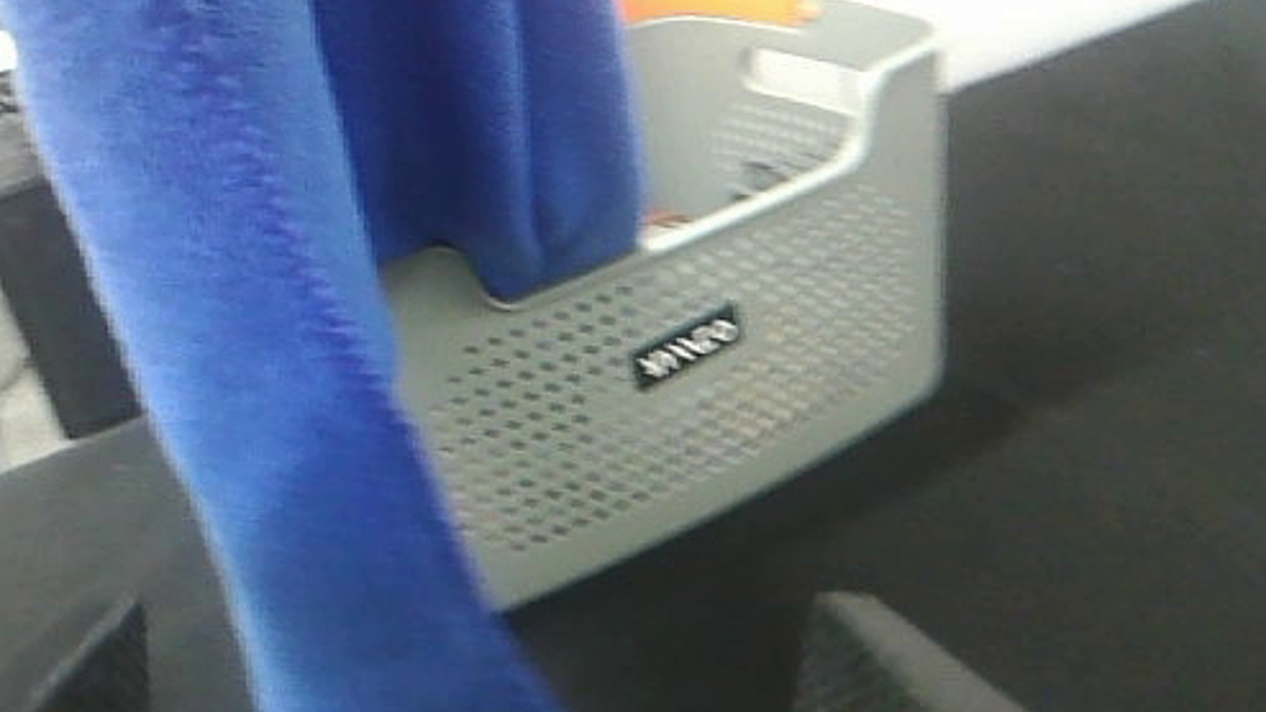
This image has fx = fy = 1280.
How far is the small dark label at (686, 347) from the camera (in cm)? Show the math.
Physical size ≈ 4.8 cm
Opposite edges: (634, 375), (738, 320)
Size in the image = sqrt((738 - 634)^2 + (375 - 320)^2) = 118 px
Distance from the camera = focal length * physical size / size in the image = 1280 * 4.8 / 118 = 52.1 cm
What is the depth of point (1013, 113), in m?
0.728
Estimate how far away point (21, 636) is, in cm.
56.2
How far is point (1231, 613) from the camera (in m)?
0.422
